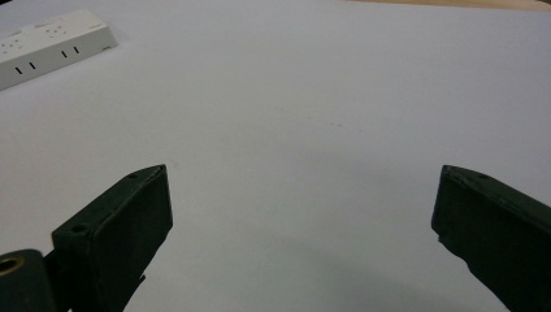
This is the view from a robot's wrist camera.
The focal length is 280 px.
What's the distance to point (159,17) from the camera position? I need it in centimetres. approx. 38.1 centimetres
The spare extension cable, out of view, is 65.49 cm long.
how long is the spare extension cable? The spare extension cable is 65.49 cm long.
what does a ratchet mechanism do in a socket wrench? drives one way, free-spins the other
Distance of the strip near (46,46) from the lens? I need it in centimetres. approx. 29.1 centimetres
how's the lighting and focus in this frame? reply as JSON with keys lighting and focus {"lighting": "dim", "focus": "slightly soft"}
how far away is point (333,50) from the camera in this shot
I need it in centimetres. approx. 27.8 centimetres
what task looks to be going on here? none clear, gripper open and empty
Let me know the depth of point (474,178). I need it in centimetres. approx. 7.2 centimetres
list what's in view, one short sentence A white power strip and two dark gripper fingers are in view over a pale flat surface.
